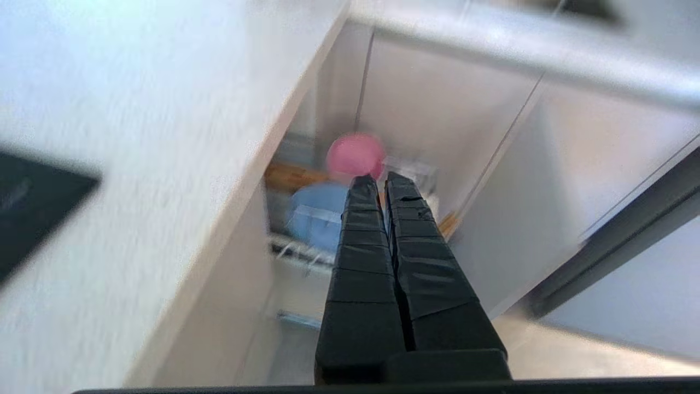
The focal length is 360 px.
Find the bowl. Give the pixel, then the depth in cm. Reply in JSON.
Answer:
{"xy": [355, 156], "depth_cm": 72.5}

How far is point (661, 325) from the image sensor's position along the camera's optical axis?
40.27 inches

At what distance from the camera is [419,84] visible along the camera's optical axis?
0.699 meters

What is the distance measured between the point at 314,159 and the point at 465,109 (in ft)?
1.124

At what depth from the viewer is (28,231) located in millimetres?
250

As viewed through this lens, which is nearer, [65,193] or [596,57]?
[65,193]

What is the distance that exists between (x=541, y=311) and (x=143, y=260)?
1.221 meters

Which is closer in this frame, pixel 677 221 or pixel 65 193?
pixel 65 193

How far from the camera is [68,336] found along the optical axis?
0.216 metres

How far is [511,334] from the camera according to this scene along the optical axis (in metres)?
1.092

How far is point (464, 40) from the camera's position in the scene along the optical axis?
0.604m

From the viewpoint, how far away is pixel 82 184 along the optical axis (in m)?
0.279

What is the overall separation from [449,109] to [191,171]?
0.563 m

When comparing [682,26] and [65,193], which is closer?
[65,193]

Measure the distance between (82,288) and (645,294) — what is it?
1194 millimetres

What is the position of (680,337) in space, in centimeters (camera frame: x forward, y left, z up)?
(105.2, -97.9, -40.4)

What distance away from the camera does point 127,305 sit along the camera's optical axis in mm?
232

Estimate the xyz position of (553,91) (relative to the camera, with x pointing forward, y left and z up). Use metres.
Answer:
(0.641, -0.368, 0.200)
